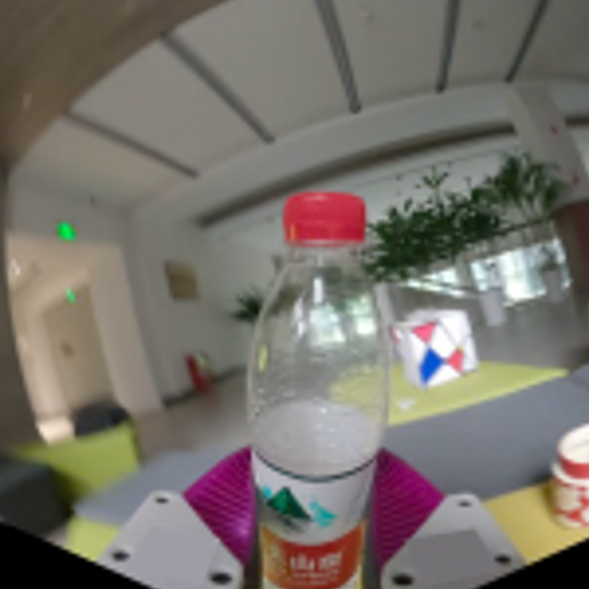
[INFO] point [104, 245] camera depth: 4.31 meters.
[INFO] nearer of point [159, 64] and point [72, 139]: Point [159, 64].
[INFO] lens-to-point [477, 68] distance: 3.11 meters.
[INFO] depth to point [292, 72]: 2.97 meters.
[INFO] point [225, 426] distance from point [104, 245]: 3.15 meters.
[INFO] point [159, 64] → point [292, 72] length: 1.36 meters.
